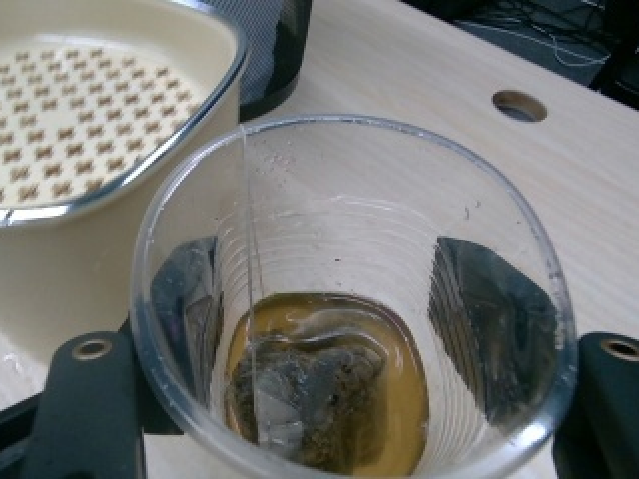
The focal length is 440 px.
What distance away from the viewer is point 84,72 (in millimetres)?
193

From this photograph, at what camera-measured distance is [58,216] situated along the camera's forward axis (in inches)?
4.31

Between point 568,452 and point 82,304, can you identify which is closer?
point 568,452

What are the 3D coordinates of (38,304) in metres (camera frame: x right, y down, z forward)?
(-0.101, 0.023, 0.148)

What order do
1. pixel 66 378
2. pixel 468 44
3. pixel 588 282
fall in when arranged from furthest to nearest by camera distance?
pixel 468 44
pixel 588 282
pixel 66 378

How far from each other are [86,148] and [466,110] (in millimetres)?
329

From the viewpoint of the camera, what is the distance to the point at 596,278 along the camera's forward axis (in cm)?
29.1

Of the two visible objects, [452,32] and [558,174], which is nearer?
[558,174]

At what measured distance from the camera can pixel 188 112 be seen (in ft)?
0.60

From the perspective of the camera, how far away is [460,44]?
0.47 m

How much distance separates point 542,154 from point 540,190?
0.05 m

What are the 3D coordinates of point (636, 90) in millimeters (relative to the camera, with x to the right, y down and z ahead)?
(646, -305, 932)

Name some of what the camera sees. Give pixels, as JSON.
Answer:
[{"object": "cup", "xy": [356, 300]}]

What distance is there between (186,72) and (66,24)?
0.07 metres

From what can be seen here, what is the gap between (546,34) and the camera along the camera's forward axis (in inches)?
78.08

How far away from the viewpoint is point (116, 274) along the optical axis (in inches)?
5.80

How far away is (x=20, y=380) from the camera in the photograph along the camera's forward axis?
0.20 metres

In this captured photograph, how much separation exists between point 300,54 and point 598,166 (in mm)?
259
